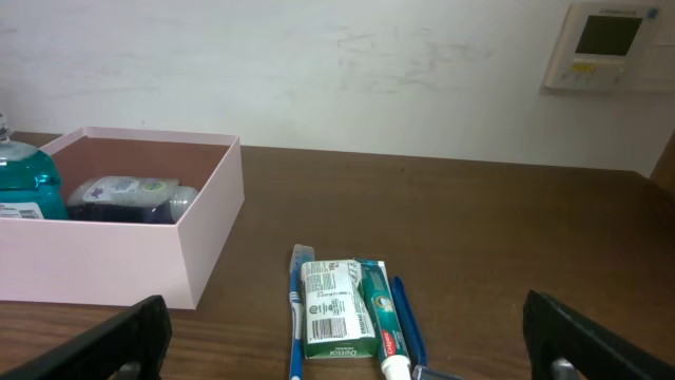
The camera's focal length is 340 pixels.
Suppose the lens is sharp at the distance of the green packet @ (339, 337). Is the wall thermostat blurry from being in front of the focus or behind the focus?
behind the focus
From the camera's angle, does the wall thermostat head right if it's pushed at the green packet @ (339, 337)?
no
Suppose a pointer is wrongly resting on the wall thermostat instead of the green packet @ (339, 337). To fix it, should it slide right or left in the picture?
left
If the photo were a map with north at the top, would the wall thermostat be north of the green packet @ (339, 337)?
yes
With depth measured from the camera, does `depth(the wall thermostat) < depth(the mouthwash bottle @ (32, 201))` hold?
no
